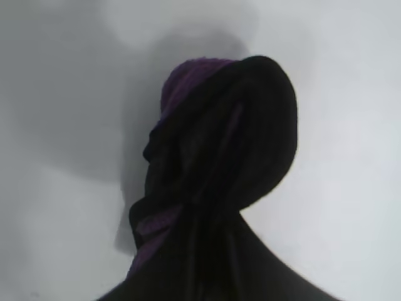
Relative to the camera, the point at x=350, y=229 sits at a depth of 0.178 m.
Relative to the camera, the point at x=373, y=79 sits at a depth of 0.157 m.
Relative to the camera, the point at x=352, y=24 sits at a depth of 0.153 m.
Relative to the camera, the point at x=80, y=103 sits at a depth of 0.171 m.
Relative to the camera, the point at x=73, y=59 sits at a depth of 0.166 m.
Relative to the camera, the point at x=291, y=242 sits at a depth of 0.183 m.
